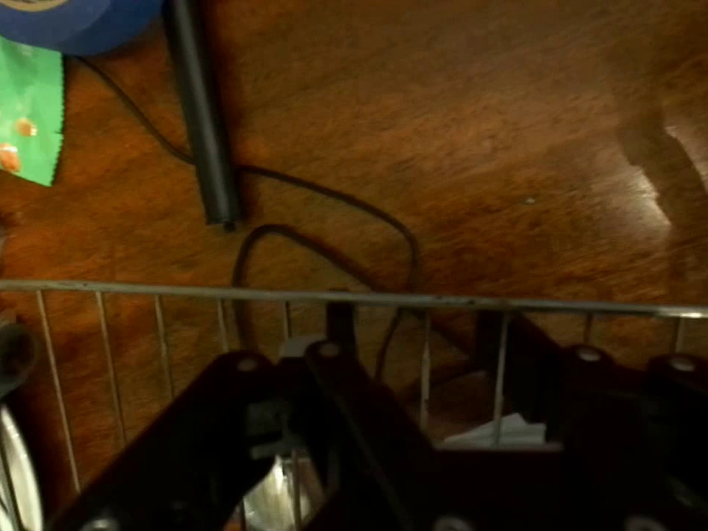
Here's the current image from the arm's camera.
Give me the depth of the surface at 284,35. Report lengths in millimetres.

239 millimetres

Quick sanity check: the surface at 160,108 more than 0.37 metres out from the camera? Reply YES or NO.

NO

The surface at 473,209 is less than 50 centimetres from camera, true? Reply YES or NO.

YES

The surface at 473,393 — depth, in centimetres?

24.9 centimetres

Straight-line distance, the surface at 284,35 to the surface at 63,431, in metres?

0.235 metres

